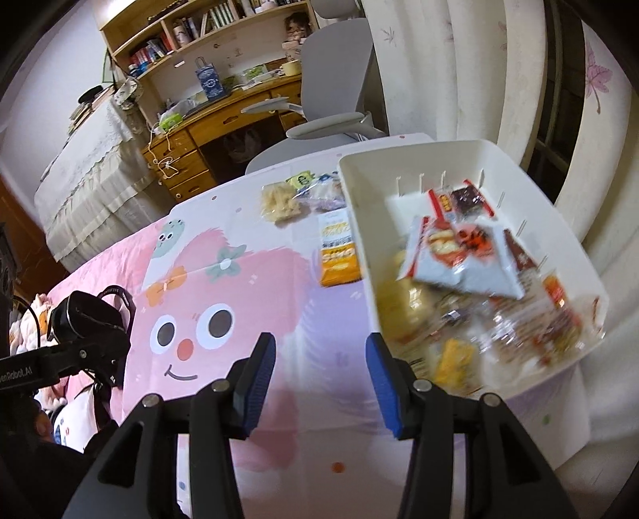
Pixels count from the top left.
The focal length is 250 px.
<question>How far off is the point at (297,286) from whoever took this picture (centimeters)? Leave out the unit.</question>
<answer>31.1</answer>
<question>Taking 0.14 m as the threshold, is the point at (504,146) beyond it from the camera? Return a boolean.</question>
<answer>true</answer>
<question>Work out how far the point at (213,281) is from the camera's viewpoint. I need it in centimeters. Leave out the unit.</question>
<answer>35.5</answer>
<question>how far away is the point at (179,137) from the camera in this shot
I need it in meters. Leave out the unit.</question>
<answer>1.026</answer>
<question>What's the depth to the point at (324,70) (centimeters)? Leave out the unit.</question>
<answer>67.7</answer>
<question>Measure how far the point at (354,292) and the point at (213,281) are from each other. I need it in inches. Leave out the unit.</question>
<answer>8.6</answer>
